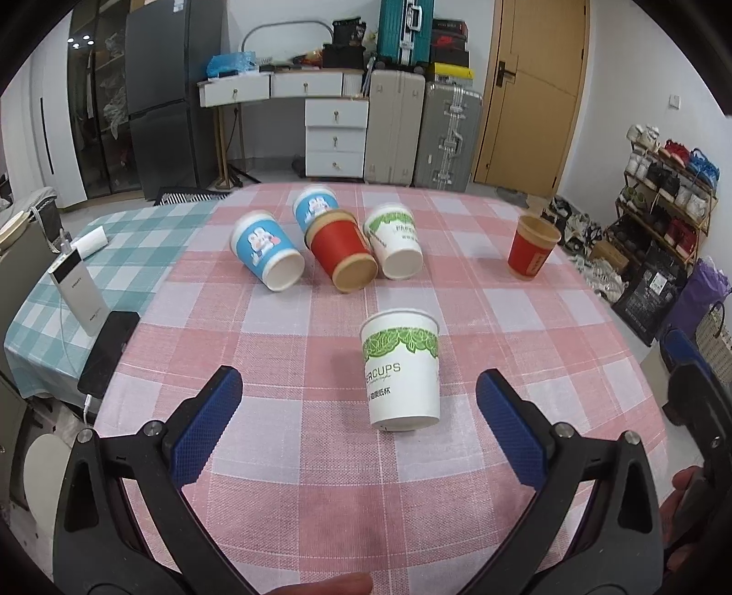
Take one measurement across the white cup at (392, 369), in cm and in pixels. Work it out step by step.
True size ≈ 5.8 cm
Opposite edges: (364, 370), (438, 369)
Size in the image = √((438 − 364)² + (370 − 369)²) = 74 px
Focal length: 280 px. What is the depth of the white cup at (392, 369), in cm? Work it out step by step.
Distance from the camera = focal length × true size / size in the image = 280 × 5.8 / 74 = 21.9 cm
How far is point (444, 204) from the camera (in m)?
0.577
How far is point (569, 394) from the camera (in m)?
0.243
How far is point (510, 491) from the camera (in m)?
0.171
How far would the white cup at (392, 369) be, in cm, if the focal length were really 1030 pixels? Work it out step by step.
Distance from the camera = focal length × true size / size in the image = 1030 × 5.8 / 74 = 80.7 cm
